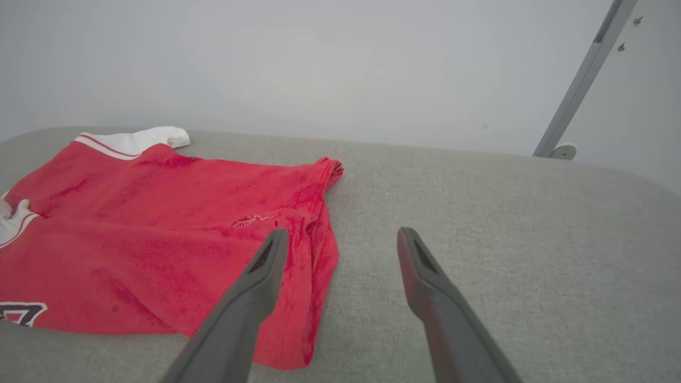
<question>As seen in the photo, which lies farther from the camera: the spot at pixel (59, 319) or the spot at pixel (471, 92)?</question>
<answer>the spot at pixel (471, 92)</answer>
<question>As seen in the photo, which lies farther from the camera: the spot at pixel (303, 52) or the spot at pixel (150, 328)?</question>
<answer>the spot at pixel (303, 52)</answer>
<question>As seen in the photo, which lies farther from the camera: the spot at pixel (201, 173) or the spot at pixel (132, 253)?</question>
<answer>the spot at pixel (201, 173)</answer>
<question>For this image, determine the depth of the spot at pixel (554, 274). Roughly is fine.</question>
<answer>0.21 m</answer>
